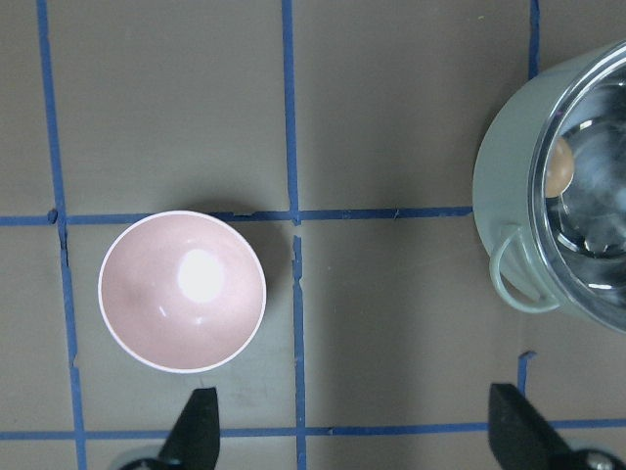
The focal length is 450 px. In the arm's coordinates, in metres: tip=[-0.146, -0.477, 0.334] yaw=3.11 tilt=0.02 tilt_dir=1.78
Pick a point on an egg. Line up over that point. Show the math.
Egg: pixel (559, 173)
Spot straight below the gripper: (325, 251)
Offset right in the picture ≈ 0.219 m
Offset up in the picture ≈ 0.082 m
Picture right, in the arm's axes = (cos(yaw), sin(yaw)) = (cos(3.11), sin(3.11)) = (-1.000, 0.032)
Picture up, in the arm's axes = (-sin(yaw), cos(yaw)) = (-0.032, -1.000)
Move = offset right * picture right + offset up * picture up = 0.219 * (-1.000, 0.032) + 0.082 * (-0.032, -1.000) = (-0.222, -0.075) m
Target = tip + move = (-0.146, -0.477) + (-0.222, -0.075) = (-0.368, -0.552) m
Length of the move = sqrt((-0.222)^2 + (-0.075)^2) = 0.234 m
Lined up already (within 0.02 m)? 0.234 >= 0.02, so no
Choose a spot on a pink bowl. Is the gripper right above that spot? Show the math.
Pink bowl: pixel (181, 283)
Spot straight below the gripper: (325, 251)
Offset right in the picture ≈ -0.151 m
Offset up in the picture ≈ -0.029 m
Picture right, in the arm's axes = (cos(yaw), sin(yaw)) = (cos(3.11), sin(3.11)) = (-1.000, 0.032)
Picture up, in the arm's axes = (-sin(yaw), cos(yaw)) = (-0.032, -1.000)
Move = offset right * picture right + offset up * picture up = -0.151 * (-1.000, 0.032) + (-0.029) * (-0.032, -1.000) = (0.152, 0.024) m
Target = tip + move = (-0.146, -0.477) + (0.152, 0.024) = (0.006, -0.453) m
Length of the move = sqrt(0.152^2 + 0.024^2) = 0.154 m
Lined up (within 0.02 m)? 0.154 >= 0.02, so no
